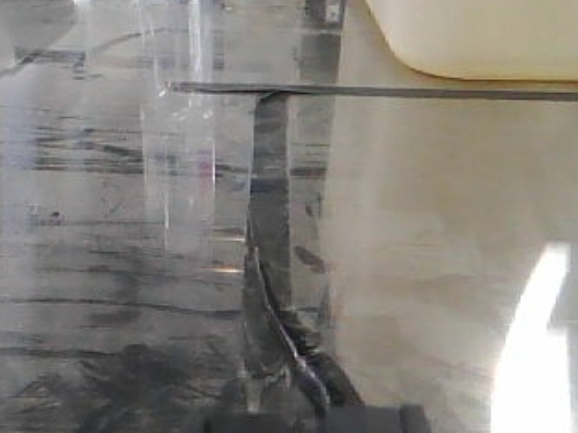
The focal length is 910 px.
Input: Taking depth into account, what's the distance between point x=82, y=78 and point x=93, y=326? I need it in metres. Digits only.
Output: 0.274
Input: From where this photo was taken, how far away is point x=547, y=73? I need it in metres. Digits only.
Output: 0.533
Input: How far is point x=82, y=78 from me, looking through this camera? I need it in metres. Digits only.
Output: 0.529
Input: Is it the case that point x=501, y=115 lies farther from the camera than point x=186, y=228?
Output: yes
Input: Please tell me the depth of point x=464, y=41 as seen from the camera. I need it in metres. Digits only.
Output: 0.525
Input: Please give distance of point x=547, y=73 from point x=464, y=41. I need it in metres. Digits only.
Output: 0.053
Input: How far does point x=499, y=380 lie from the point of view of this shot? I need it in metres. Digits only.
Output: 0.265
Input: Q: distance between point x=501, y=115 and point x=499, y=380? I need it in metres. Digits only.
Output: 0.247
